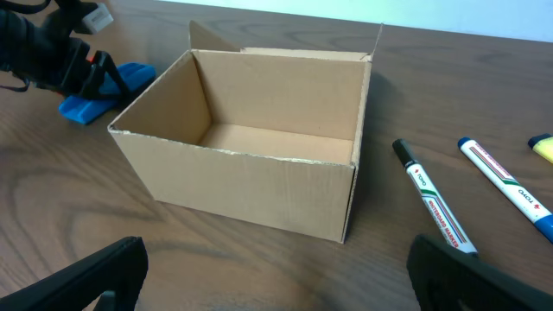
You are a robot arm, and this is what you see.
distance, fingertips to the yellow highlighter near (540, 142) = 13 inches.
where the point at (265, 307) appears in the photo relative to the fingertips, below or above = Below.
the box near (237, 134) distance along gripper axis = 10 inches.
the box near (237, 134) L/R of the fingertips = Left.
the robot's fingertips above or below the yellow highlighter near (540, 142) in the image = Below.
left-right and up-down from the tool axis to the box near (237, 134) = Left by 2 inches and down by 2 inches.
